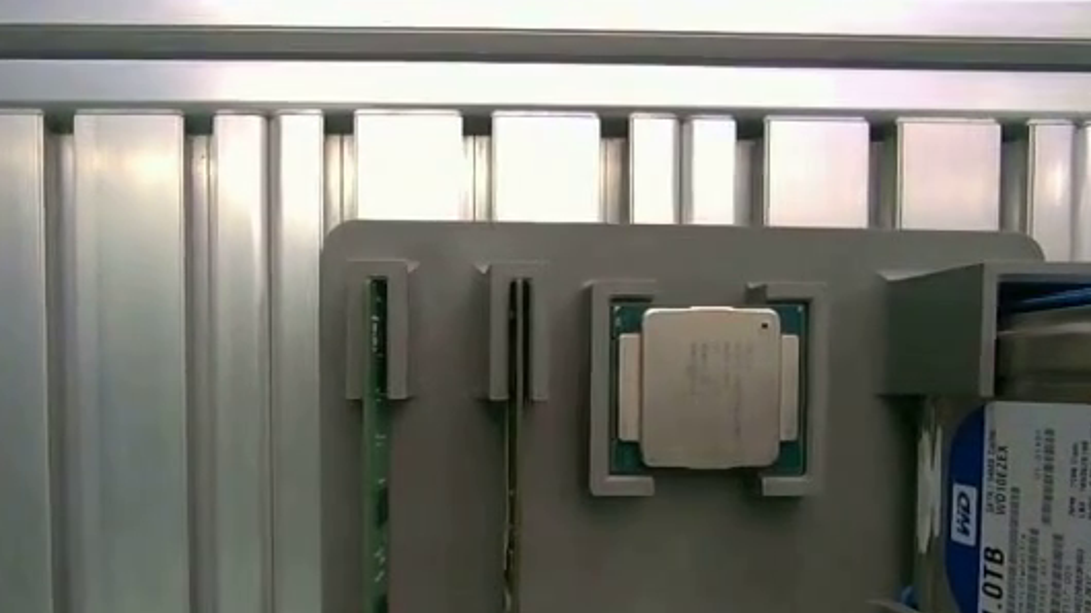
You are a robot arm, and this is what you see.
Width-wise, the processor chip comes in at 37 mm.
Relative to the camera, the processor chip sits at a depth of 216 mm.
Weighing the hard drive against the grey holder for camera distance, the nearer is the hard drive.
